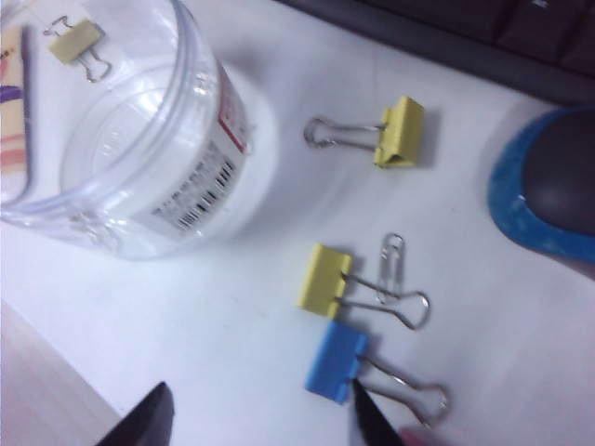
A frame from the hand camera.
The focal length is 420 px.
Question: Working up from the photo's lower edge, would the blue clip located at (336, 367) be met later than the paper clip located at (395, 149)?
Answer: no

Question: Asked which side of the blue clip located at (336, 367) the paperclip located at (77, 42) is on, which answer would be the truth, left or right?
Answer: left

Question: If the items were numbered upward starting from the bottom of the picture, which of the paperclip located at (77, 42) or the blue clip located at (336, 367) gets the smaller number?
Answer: the blue clip

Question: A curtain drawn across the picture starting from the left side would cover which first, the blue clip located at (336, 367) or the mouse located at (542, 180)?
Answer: the blue clip

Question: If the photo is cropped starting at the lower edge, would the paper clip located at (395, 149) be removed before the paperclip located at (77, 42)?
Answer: yes

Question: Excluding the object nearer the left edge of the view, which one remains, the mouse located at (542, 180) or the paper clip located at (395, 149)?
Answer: the mouse

